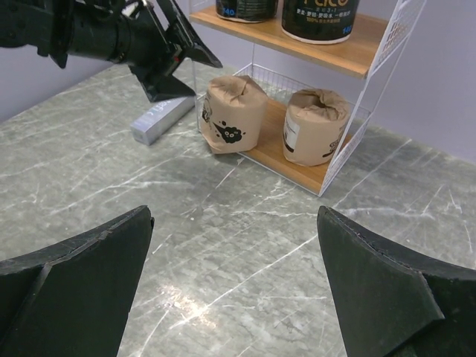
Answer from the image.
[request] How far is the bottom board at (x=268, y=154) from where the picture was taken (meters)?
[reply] 0.595 m
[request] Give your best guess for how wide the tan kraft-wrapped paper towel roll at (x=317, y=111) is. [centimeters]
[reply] 10.3 cm
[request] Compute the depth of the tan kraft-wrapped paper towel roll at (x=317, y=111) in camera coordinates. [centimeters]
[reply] 49.5 cm
